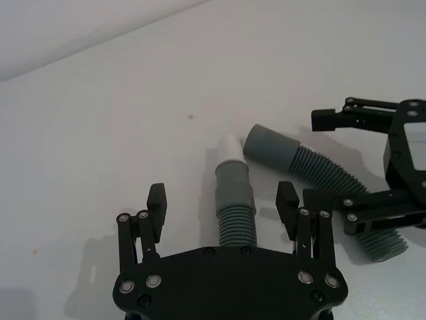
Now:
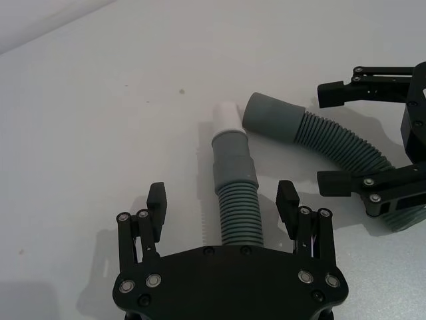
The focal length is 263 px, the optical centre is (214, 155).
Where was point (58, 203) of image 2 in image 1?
[76, 213]
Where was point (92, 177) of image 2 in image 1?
[107, 191]
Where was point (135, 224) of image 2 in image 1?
on the gripper
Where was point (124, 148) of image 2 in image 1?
[137, 168]
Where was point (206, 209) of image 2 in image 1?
[205, 228]
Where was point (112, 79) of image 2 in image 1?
[131, 104]
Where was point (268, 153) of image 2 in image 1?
[265, 180]
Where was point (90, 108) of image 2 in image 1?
[110, 129]
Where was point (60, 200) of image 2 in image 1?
[79, 210]
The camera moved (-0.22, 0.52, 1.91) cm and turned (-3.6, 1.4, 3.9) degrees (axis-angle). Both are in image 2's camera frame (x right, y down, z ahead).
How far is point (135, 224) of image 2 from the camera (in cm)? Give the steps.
Same point in image 1: it moves with the camera, so can't triangulate
Estimated depth ≈ 12.0 cm
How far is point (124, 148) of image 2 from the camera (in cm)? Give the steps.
Same point in image 1: (137, 168)
Lens distortion: small
With the camera's turn undone = (137, 168) rotated by (3.6, -1.4, -3.9) degrees = (131, 157)
Parallax in y = 157 - 148 = 9 px, too small to triangulate
Estimated depth ≈ 15.1 cm
